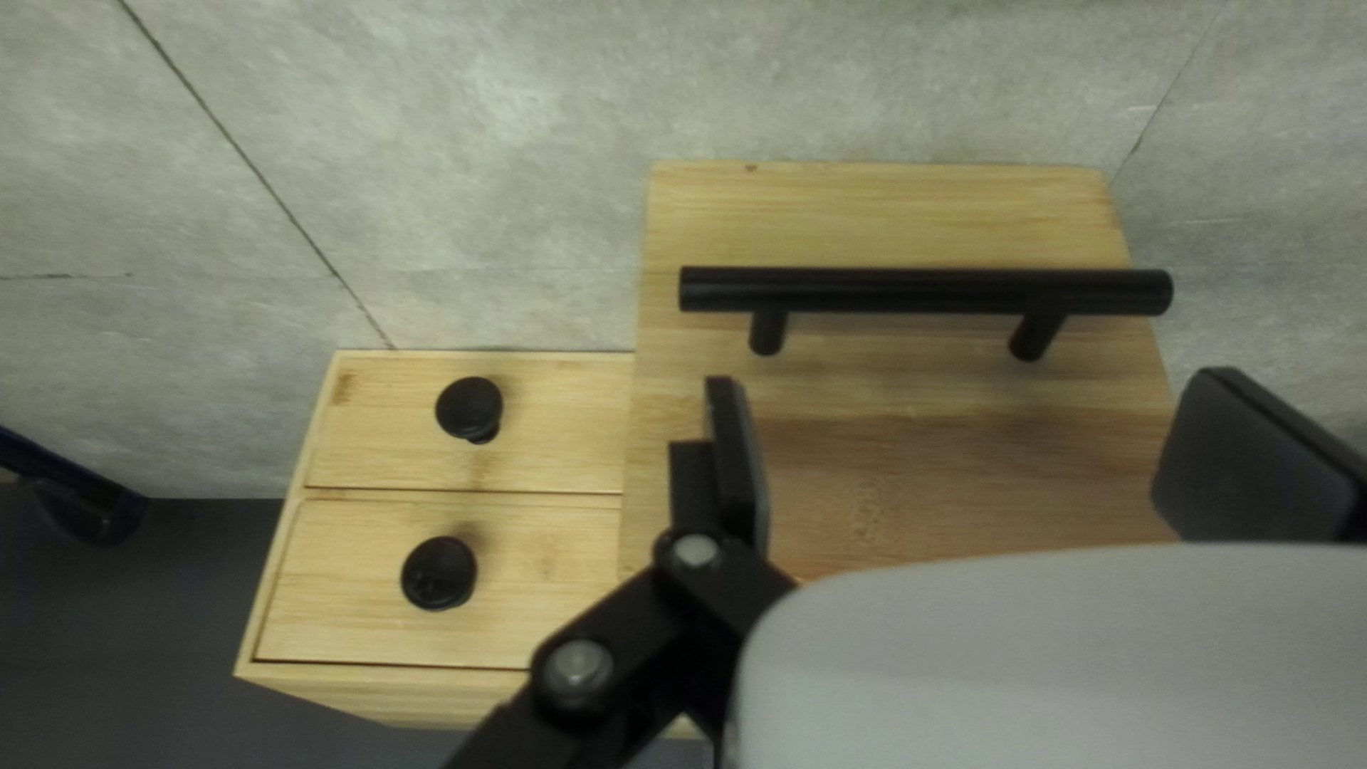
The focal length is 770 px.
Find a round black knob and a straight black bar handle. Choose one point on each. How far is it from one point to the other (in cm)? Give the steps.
Round black knob: pixel (472, 399), depth ≈ 35.3 cm
Straight black bar handle: pixel (1046, 295), depth ≈ 20.2 cm
Difference in the image plane ≈ 19.4 cm
Depth difference = 35.3 − 20.2 = 15.1 cm
Straight-line distance = √(difference in the image plane² + depth difference²) = √(19.4² + 15.1²) = 24.6 cm
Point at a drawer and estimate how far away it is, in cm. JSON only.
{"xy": [381, 441], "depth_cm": 36.8}
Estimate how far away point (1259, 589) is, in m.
0.08
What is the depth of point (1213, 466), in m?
0.14
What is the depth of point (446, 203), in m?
0.29
